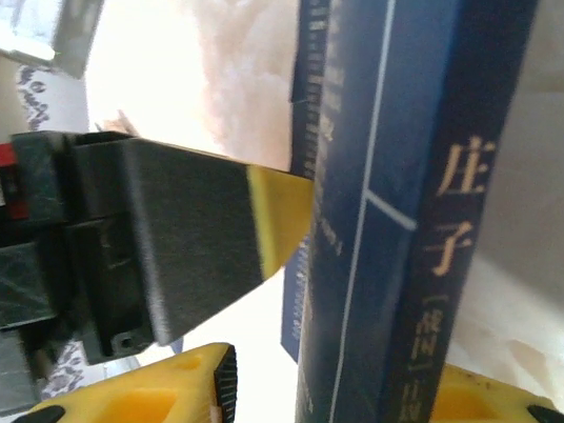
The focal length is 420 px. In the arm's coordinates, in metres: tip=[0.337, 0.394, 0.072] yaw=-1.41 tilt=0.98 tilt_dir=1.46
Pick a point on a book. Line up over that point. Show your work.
Book: pixel (427, 28)
Where the gripper would land: (448, 298)
Error right in the picture ≈ 0.040 m, after correcting for the viewing angle (in raw pixels, the point is left of the landing spot)
Error up in the picture ≈ 0.062 m
Picture right, in the arm's axes = (cos(yaw), sin(yaw)) = (cos(-1.41), sin(-1.41)) = (0.160, -0.987)
Picture up, in the arm's axes = (-sin(yaw), cos(yaw)) = (0.987, 0.160)
Move = error right · picture right + error up · picture up = 0.040 · (0.160, -0.987) + 0.062 · (0.987, 0.160) = (0.068, -0.030) m
Target = tip + move = (0.337, 0.394) + (0.068, -0.030) = (0.405, 0.364) m
Distance to move = √(0.068² + (-0.030)²) = 0.074 m
Lined up to begin with (within 0.02 m)? 0.074 ≥ 0.02, so no
